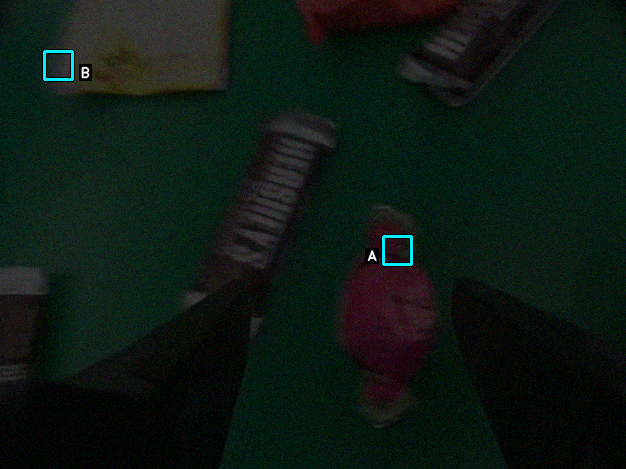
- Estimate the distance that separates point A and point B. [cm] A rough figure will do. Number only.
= 19
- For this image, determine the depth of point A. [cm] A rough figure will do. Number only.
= 14
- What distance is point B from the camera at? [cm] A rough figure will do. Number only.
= 21
